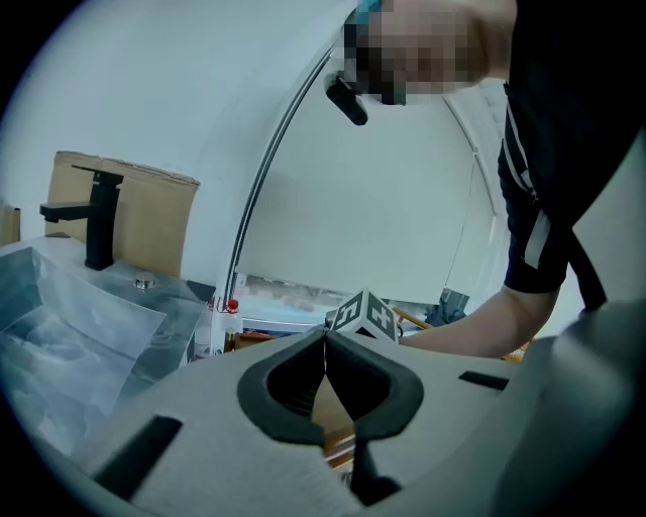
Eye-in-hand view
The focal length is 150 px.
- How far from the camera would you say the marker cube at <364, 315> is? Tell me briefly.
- It's about 6.0 inches away.
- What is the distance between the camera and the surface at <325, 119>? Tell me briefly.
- 19.8 inches.
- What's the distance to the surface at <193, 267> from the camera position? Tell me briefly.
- I'd say 10.8 inches.
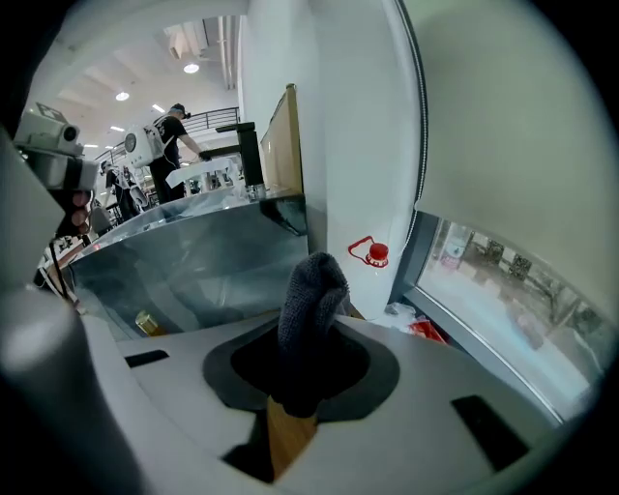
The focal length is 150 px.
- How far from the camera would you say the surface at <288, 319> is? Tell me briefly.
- It's about 2.9 inches away.
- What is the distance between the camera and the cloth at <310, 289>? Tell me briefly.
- 3.1 inches.
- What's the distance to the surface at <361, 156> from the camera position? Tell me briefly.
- I'd say 7.9 inches.
